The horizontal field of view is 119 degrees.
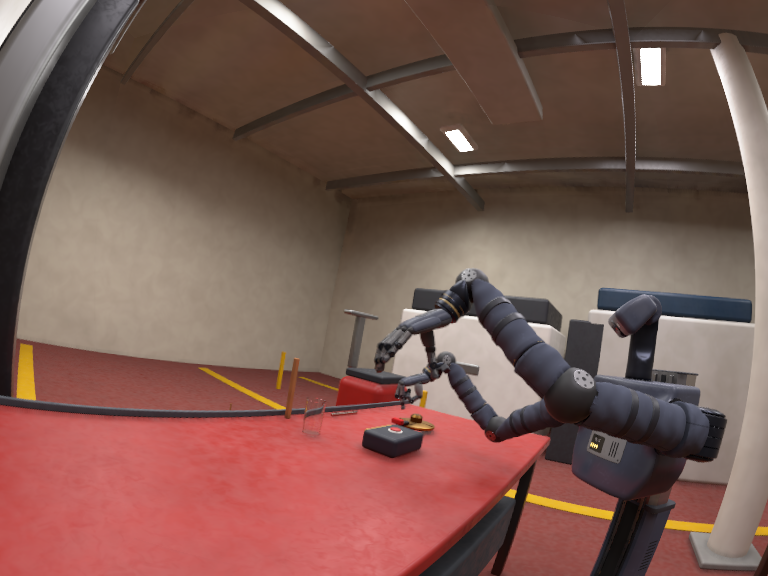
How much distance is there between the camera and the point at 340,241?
9386 millimetres

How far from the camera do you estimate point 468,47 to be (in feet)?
9.470

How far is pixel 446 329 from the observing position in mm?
5176

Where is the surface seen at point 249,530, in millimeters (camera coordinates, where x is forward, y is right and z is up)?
(542, -245, -442)

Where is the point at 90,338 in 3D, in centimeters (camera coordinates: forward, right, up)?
(462.0, -474.5, -81.6)

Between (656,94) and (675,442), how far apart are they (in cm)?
481.8

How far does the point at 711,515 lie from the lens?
6.363 ft

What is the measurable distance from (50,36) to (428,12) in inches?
114.74

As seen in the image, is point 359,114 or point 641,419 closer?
point 641,419

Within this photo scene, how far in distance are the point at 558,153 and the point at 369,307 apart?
5267 millimetres

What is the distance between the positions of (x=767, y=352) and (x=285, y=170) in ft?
27.575

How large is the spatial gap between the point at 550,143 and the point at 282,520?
6.041 meters

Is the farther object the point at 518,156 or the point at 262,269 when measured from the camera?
the point at 262,269

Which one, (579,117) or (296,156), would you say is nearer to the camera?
(579,117)

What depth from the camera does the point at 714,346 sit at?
119.29 inches

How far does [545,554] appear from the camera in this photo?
5.805 ft

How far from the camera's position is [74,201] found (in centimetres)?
423.5

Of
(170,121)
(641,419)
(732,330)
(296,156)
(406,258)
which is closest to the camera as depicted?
(641,419)

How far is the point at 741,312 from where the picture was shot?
114.87 inches

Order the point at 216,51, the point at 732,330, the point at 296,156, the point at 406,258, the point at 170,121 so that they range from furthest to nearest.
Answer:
the point at 406,258 → the point at 296,156 → the point at 170,121 → the point at 216,51 → the point at 732,330

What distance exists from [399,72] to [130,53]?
425.1 centimetres

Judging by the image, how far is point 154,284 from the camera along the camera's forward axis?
5565mm

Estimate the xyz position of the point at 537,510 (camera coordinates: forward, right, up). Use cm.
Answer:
(247.3, 126.1, -182.7)
